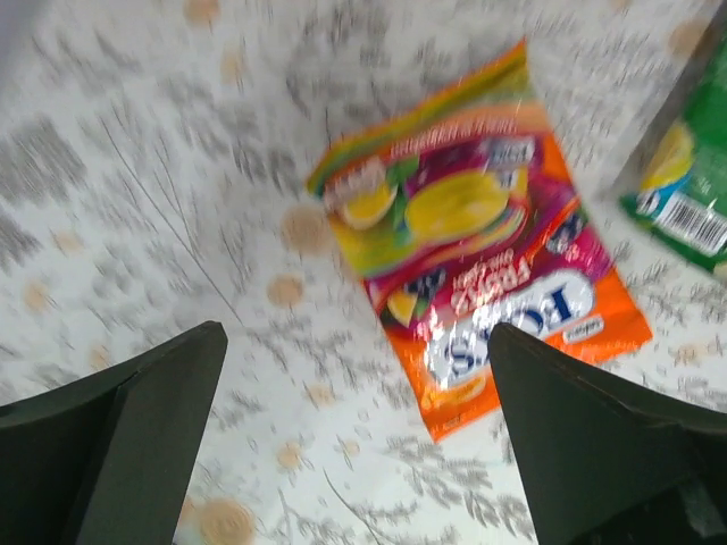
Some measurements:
### To get my fingers lined up with the green packet, which way and how far do I move sideways (centimetres)?
16.1 cm to the right, roughly.

### how far is the green packet in front of gripper along the direction its pointing
[centimetres]
Something like 8.8 cm.

